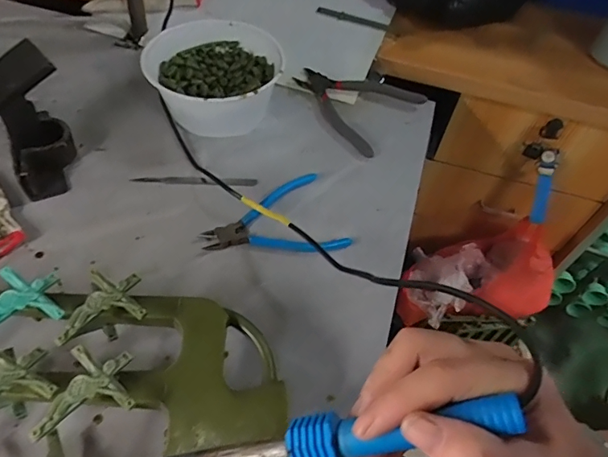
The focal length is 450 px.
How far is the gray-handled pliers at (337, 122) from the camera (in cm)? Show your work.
Edge pixels: (292, 77), (374, 156)
True span parallel to the image plane ~ 15.4 cm
Apparent span = sqrt((374 - 292)**2 + (156 - 77)**2) = 114 px
Depth = focal length * true span / apparent span = 450 * 15.4 / 114 = 60.8 cm
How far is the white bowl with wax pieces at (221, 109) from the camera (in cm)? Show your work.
Edge pixels: (139, 63), (285, 63)
True span parallel to the image plane ~ 18.5 cm
Apparent span = 285 - 139 = 146 px
Depth = focal length * true span / apparent span = 450 * 18.5 / 146 = 57.0 cm
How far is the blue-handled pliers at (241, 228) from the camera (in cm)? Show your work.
Edge pixels: (200, 237), (317, 174)
True span parallel to the image plane ~ 14.1 cm
Apparent span = sqrt((317 - 200)**2 + (237 - 174)**2) = 133 px
Depth = focal length * true span / apparent span = 450 * 14.1 / 133 = 47.7 cm
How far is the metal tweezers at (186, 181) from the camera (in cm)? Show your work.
Edge pixels: (130, 179), (257, 183)
True span parallel to the image plane ~ 14.7 cm
Apparent span = sqrt((257 - 130)**2 + (183 - 179)**2) = 127 px
Depth = focal length * true span / apparent span = 450 * 14.7 / 127 = 52.1 cm
